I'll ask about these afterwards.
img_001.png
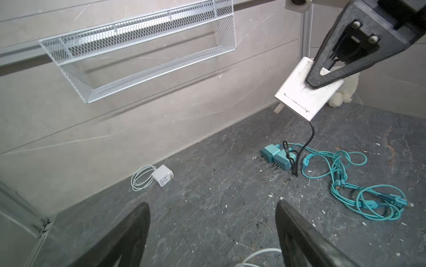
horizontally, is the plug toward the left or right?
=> right
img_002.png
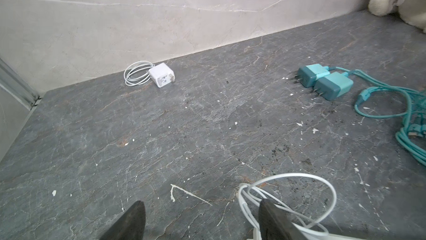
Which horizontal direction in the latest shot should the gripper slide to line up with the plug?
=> right
